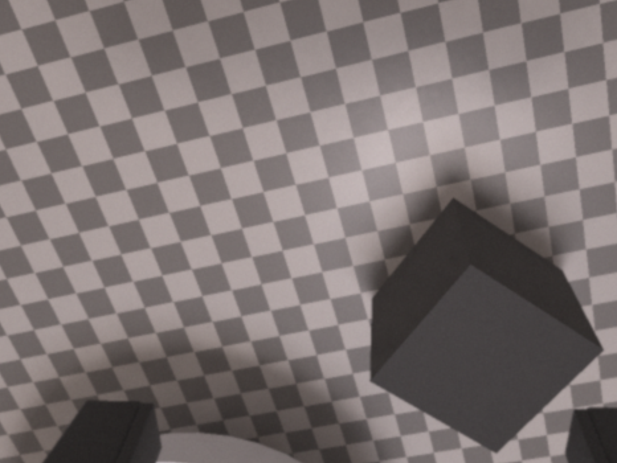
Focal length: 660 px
**Question:** How much more must the gripper move forward for its fingers to be level with the block? Measure in centimeters. Answer in JSON.
**Answer:** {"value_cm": 7}

**Question:** How much distance separates the camera from the spot at pixel <348, 168>? Measure in centimeters. Answer in JSON.
**Answer:** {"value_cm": 22}

**Question:** what is distance of the spot at pixel <189, 188> to the camera
Measure in centimeters. Answer in JSON.
**Answer:** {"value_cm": 22}

**Question:** From fingertips to the spot at pixel <385, 386>, what's the distance? Measure in centimeters. Answer in JSON.
**Answer:** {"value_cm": 9}

**Question:** Is the block to the gripper's left or to its right? Answer in JSON.
**Answer:** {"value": "right"}

**Question:** Is the spot at pixel <189, 188> right of the gripper or left of it? Answer in JSON.
**Answer:** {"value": "left"}

